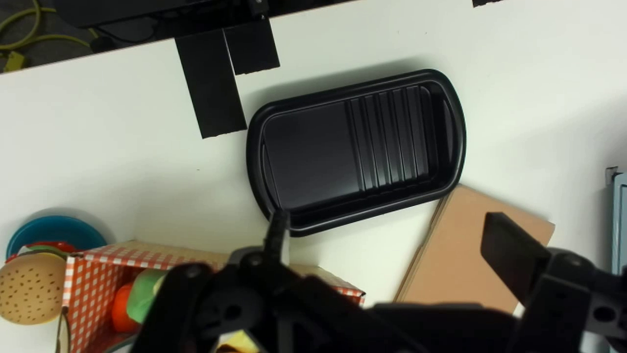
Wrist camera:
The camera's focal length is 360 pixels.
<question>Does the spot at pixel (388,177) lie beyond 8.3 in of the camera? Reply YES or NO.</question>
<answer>YES.</answer>
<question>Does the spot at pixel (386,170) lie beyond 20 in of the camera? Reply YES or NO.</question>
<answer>NO.</answer>
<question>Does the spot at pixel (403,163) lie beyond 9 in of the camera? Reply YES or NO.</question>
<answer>YES.</answer>
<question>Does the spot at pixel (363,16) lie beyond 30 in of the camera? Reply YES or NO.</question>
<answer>NO.</answer>
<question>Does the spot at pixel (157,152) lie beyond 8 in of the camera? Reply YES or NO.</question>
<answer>YES.</answer>
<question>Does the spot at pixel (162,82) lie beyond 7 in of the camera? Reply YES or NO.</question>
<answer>YES.</answer>
